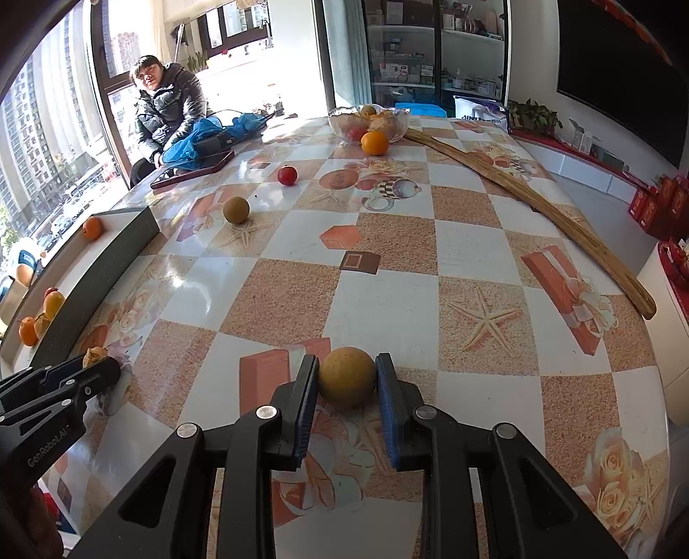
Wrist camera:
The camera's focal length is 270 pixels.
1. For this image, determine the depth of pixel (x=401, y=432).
around 6.8 cm
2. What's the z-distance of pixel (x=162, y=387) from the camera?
around 12.4 cm
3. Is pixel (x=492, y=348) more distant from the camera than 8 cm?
yes
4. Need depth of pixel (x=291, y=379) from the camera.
around 12.8 cm
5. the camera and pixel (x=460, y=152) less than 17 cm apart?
no
